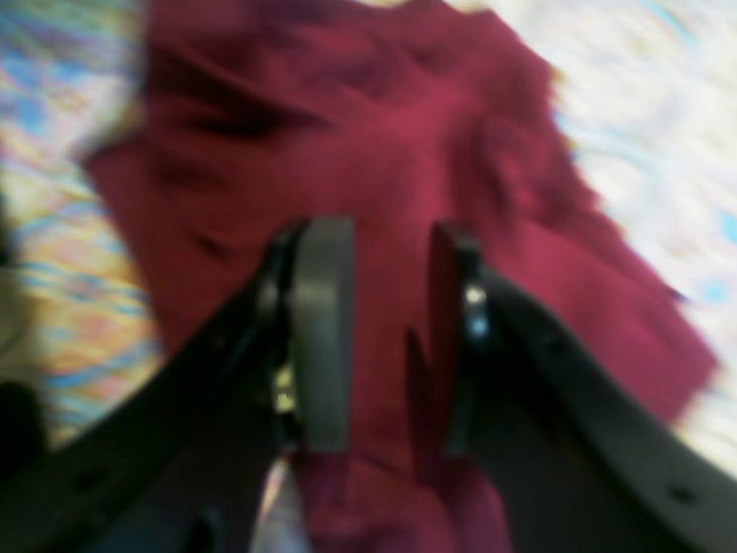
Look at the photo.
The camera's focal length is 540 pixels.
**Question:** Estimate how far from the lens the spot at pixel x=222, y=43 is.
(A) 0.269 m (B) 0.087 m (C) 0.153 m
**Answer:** (A)

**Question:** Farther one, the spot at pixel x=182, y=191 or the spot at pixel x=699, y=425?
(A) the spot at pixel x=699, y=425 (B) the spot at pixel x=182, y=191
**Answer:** (B)

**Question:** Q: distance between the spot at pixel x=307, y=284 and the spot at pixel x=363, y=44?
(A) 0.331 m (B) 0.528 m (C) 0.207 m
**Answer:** (C)

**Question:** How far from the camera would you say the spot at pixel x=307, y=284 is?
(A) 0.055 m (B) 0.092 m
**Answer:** (B)

